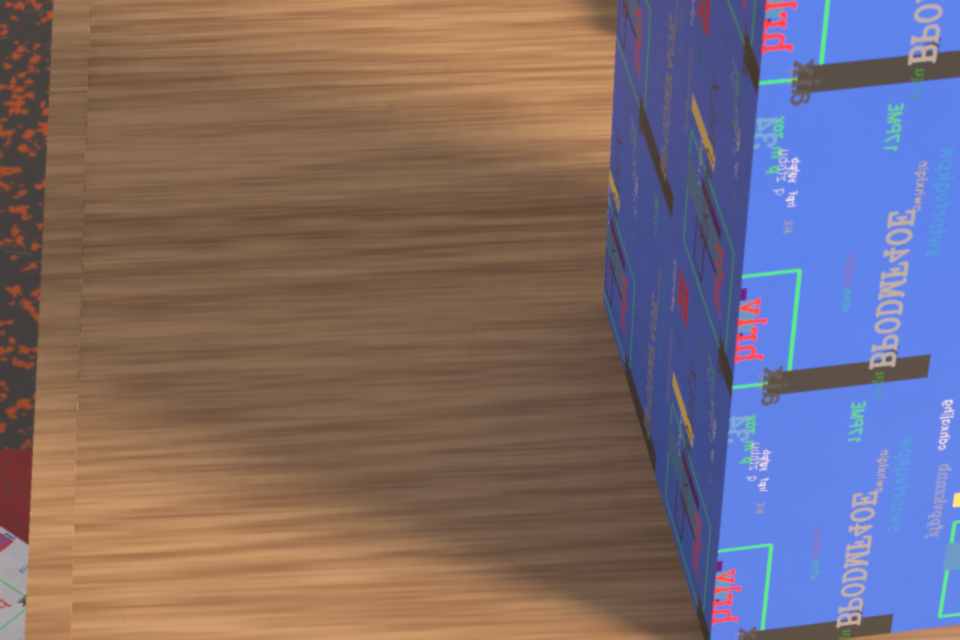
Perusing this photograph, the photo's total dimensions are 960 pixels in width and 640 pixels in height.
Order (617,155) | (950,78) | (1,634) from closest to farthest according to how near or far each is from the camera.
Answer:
1. (950,78)
2. (617,155)
3. (1,634)

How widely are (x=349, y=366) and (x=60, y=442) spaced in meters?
0.06

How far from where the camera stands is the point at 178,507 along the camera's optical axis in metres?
0.59

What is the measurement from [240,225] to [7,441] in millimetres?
1650

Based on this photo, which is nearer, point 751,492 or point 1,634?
point 751,492

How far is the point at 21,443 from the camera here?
2.27 meters

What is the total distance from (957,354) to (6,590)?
0.54 meters

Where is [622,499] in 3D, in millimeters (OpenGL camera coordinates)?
(26, -33, -590)

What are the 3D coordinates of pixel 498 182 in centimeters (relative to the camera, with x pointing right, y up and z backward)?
(0.4, 2.8, -65.5)

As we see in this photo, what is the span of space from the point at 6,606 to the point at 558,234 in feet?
1.35

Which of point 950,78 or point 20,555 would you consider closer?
point 950,78

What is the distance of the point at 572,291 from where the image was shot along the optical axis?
63.1 cm

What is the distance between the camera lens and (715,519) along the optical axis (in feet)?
1.78

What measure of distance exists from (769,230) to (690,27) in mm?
42

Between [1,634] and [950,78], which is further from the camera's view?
[1,634]

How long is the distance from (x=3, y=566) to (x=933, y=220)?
0.57 m

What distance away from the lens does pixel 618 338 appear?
2.021ft

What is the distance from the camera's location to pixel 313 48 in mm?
687

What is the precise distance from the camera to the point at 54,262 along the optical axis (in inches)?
25.01

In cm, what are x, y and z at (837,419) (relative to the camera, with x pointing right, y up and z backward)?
(5.8, -1.6, -52.7)

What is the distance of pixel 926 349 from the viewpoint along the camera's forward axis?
51.9 cm

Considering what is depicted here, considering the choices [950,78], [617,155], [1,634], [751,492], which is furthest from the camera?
[1,634]

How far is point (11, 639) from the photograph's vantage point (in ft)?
3.26
